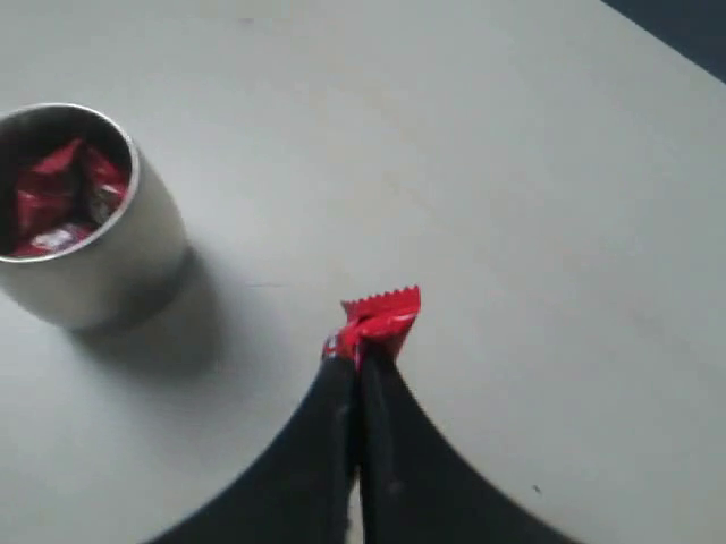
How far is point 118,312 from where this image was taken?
0.231 metres

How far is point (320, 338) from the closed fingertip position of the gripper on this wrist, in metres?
0.133

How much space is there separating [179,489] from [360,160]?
176mm

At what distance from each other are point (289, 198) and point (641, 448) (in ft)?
0.638

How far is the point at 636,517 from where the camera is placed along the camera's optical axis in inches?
8.73

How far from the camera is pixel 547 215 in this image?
286mm

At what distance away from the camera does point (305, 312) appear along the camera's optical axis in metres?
0.258

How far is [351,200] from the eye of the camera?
0.287m

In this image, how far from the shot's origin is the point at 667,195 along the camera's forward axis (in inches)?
11.58

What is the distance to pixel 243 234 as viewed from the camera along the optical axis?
276 millimetres

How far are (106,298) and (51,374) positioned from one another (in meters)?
0.055

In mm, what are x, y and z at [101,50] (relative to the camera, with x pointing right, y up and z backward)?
(-151, 116, -329)

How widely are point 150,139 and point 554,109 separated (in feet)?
0.735

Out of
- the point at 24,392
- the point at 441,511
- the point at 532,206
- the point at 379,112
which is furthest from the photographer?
the point at 379,112

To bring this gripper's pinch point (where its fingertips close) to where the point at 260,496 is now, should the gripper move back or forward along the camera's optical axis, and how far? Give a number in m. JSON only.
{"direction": "back", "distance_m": 0.052}

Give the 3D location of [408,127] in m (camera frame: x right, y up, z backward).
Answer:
(0.027, 0.067, -0.311)

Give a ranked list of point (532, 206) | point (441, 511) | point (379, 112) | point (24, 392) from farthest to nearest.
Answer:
point (379, 112) → point (532, 206) → point (24, 392) → point (441, 511)

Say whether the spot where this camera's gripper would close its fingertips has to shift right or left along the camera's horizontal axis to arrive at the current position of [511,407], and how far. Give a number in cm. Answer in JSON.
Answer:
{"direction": "right", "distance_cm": 6.5}

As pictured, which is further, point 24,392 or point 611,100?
point 611,100

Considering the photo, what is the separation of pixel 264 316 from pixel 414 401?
0.169 m

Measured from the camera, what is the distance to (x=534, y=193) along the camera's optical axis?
0.292 meters

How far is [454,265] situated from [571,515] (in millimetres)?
115

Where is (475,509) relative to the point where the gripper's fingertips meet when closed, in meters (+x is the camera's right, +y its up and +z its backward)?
(0.014, 0.002, 0.055)

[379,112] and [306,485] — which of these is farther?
[379,112]

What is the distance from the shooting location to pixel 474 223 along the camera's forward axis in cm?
28.3

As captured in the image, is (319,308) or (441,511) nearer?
(441,511)

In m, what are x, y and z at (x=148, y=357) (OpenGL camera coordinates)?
(-0.093, -0.048, -0.246)
